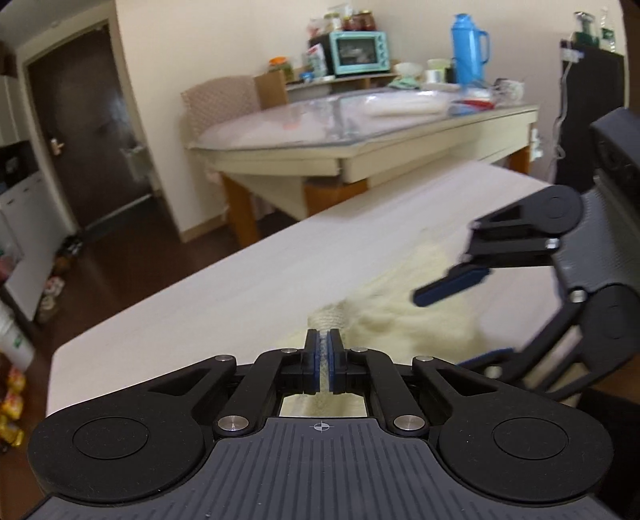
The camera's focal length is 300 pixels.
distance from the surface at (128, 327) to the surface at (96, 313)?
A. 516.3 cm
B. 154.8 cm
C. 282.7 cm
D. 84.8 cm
B
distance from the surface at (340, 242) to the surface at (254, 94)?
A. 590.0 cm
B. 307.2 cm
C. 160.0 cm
C
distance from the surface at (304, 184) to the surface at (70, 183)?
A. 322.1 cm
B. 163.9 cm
A
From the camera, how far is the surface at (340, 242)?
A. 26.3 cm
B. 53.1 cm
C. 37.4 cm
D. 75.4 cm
C
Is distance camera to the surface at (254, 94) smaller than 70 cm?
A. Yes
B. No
B
